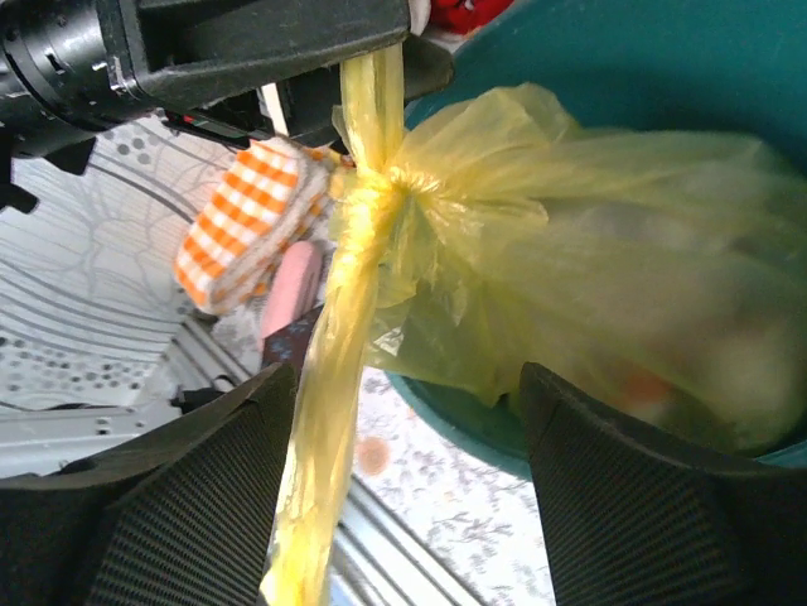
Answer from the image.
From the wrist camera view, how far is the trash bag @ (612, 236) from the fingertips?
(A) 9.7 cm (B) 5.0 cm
(A)
